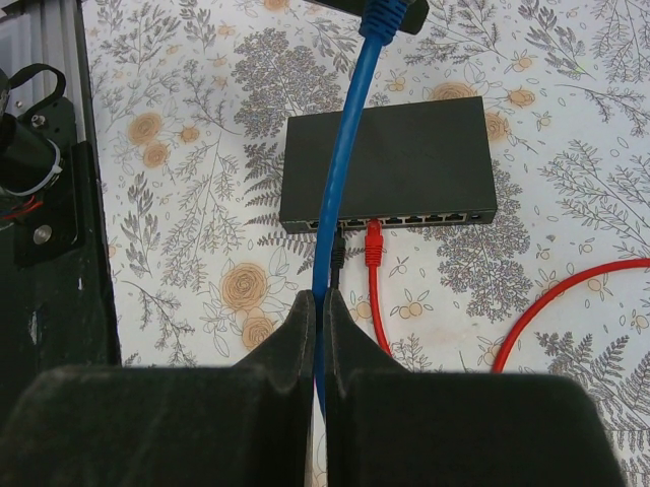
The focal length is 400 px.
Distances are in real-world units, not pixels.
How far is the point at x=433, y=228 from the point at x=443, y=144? 6.4 cm
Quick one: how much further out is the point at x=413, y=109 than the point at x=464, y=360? 5.2 cm
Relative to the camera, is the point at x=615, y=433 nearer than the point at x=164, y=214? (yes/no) yes
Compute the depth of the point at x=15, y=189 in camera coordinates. 37.8 cm
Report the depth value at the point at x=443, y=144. 30.1 cm
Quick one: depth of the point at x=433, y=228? 30.5 cm
